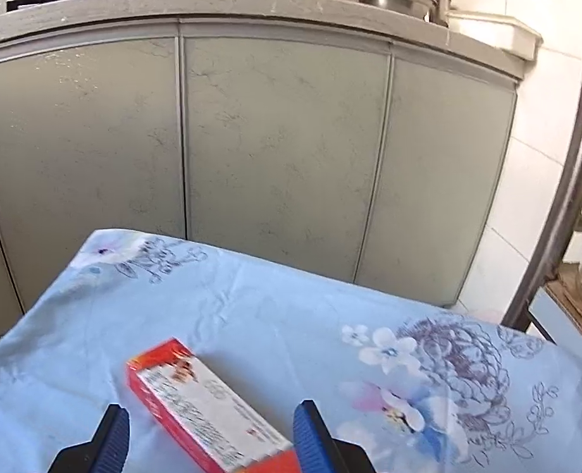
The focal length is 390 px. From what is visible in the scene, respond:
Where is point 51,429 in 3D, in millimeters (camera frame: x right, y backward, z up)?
(-150, -190, -120)

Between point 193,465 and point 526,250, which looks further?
point 526,250

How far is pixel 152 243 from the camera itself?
1.216 feet

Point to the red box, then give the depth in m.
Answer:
(219, 432), 0.192 m

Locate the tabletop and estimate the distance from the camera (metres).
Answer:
(399, 399), 0.259 metres

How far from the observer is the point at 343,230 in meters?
0.867

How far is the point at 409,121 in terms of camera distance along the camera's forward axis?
2.559ft

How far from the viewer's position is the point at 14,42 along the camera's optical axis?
0.486 m

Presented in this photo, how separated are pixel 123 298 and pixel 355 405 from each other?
0.213 m

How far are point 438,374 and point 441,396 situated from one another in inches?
0.84

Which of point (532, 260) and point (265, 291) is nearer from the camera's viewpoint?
point (265, 291)

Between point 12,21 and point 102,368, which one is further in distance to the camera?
point 12,21

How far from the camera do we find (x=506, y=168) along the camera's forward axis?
2.920 feet

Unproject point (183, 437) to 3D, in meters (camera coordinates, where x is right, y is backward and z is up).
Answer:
(-0.059, -0.195, -0.114)

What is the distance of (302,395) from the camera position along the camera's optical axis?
0.829ft

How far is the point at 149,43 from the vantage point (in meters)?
0.575

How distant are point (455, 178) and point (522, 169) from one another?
0.621 feet

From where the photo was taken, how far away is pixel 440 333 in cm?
31.3

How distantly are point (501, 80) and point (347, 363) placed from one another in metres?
0.838
